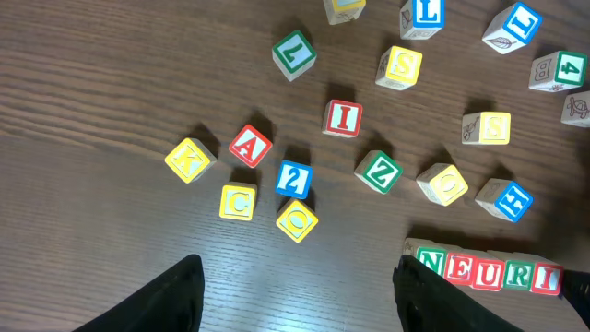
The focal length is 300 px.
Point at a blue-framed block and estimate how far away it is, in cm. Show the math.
Position in the image: (289, 190)
Edges: (277, 175), (310, 183)
Size in pixels = sqrt((310 - 277)^2 + (183 - 175)^2) = 34 px
Actual size ≈ 3.0 cm
Depth = focal length * actual size / size in pixels = 300 * 3.0 / 34 = 26.5 cm
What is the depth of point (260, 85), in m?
0.297
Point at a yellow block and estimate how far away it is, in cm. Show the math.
Position in the image: (298, 219)
Edges: (283, 208), (309, 232)
Size in pixels = sqrt((309 - 283)^2 + (232 - 208)^2) = 35 px
Actual size ≈ 3.2 cm
Depth = focal length * actual size / size in pixels = 300 * 3.2 / 35 = 27.4 cm
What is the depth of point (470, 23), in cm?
30.6
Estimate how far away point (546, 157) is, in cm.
31.9
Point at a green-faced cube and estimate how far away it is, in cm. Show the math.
Position in the image: (293, 53)
Edges: (279, 66), (309, 44)
Size in pixels = sqrt((309 - 279)^2 + (66 - 44)^2) = 37 px
Actual size ≈ 3.4 cm
Depth = focal length * actual size / size in pixels = 300 * 3.4 / 37 = 27.6 cm
